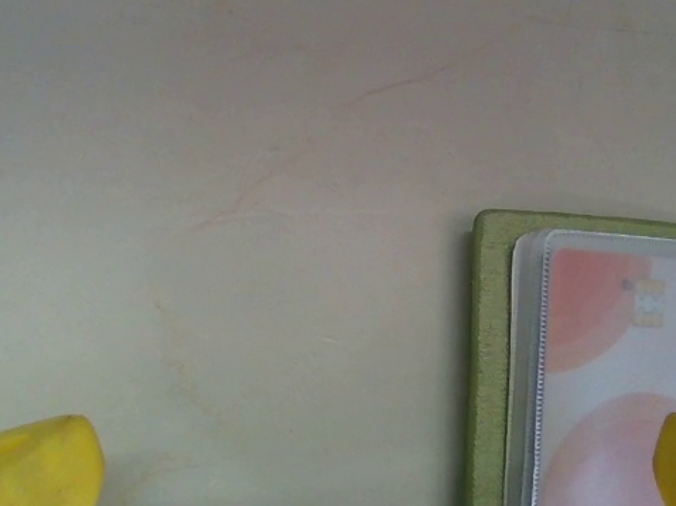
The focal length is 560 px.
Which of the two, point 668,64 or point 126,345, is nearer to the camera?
point 126,345

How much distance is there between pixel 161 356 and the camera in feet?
0.396

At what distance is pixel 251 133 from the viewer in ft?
0.409

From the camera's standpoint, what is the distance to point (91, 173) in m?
0.118

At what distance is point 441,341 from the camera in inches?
5.23

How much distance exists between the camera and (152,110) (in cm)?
12.1

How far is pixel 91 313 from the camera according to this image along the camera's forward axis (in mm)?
118

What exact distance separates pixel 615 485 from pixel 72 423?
117mm

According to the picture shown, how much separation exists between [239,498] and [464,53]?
11.7 centimetres

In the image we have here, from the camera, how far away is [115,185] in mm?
119

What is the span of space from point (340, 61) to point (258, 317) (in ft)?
0.203

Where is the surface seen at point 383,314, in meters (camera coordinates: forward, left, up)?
(0.130, -0.011, -0.014)

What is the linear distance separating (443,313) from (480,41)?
68 millimetres

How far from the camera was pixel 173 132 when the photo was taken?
4.78 inches

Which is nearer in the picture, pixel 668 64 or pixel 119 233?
pixel 119 233

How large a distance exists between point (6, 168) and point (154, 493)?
7.4 centimetres

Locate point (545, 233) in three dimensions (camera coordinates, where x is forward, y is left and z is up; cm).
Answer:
(12.5, -4.7, 0.4)

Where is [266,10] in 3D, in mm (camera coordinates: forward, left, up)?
(126, 16, 55)

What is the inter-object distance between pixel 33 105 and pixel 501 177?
106 mm

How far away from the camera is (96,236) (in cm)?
11.8

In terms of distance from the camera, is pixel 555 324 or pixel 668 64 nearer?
pixel 555 324
